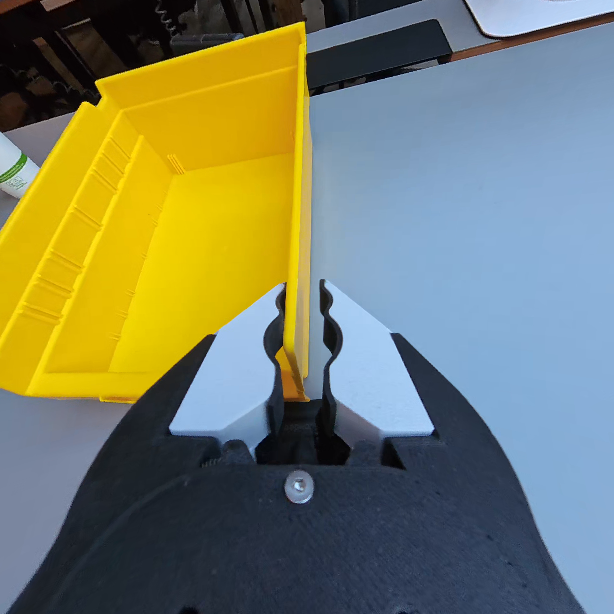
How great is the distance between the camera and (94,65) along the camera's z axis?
2.55 metres

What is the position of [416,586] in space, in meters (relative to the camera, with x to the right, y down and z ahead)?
(0.017, 0.042, 0.039)

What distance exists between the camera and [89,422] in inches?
8.73

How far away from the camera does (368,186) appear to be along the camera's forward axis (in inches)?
10.37

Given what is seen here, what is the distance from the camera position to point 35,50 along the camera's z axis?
1497 mm

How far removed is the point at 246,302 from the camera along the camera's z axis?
0.23m

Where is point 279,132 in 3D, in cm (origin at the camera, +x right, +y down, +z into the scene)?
(-3.1, -19.6, 28.9)

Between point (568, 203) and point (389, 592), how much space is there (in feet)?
0.96

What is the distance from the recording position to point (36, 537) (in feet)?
0.63

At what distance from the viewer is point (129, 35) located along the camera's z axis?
158.4cm

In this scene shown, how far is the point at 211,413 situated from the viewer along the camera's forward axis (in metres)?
0.07

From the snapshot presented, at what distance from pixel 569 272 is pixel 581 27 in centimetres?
34.6

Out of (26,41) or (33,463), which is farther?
(26,41)

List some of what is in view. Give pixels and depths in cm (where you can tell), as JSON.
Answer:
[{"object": "grey table", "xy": [465, 232], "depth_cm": 22.0}, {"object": "green band", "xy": [13, 172]}]

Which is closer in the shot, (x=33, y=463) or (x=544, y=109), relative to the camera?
(x=33, y=463)

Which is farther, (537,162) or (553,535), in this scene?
(537,162)

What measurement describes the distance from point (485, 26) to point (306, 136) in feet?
1.10

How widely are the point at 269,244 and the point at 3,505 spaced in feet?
1.02
